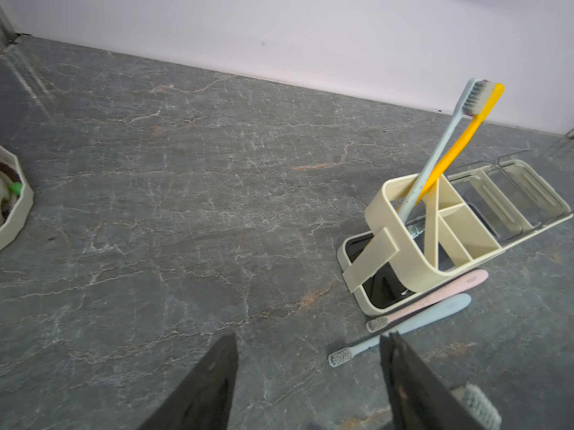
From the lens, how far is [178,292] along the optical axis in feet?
0.768

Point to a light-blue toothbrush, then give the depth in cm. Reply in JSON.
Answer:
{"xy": [439, 149], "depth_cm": 18.3}

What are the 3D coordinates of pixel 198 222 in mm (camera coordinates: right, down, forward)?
(-95, 8, 273)

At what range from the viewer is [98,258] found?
9.46 inches

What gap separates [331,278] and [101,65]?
0.443 meters

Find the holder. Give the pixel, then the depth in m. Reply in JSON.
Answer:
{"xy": [405, 260], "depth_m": 0.171}

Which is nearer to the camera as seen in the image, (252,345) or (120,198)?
(252,345)

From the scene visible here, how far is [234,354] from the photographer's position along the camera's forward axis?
9.7cm

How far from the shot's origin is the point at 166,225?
0.266m

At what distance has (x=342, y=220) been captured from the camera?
30.3 cm

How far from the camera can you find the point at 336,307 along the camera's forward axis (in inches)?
9.71

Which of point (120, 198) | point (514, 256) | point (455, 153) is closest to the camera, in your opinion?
point (455, 153)

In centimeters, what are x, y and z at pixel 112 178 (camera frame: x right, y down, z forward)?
(-19.3, -3.9, 28.6)

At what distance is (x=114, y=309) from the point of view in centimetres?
22.1

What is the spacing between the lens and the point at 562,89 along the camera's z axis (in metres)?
0.471

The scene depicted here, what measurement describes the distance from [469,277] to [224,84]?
445 millimetres

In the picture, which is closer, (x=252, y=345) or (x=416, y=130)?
(x=252, y=345)

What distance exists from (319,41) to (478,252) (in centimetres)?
40.2

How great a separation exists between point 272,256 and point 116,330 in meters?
0.144
